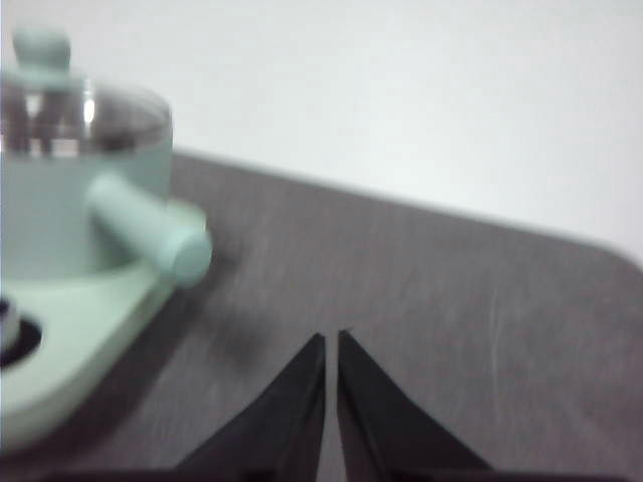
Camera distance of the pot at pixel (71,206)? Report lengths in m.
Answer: 0.263 metres
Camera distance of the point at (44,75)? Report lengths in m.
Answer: 0.281 metres
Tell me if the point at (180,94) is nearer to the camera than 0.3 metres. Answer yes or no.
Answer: No
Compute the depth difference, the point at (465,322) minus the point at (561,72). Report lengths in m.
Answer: -0.182 metres
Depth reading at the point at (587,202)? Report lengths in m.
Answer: 0.696 metres
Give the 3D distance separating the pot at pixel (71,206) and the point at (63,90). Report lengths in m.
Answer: 0.079 metres
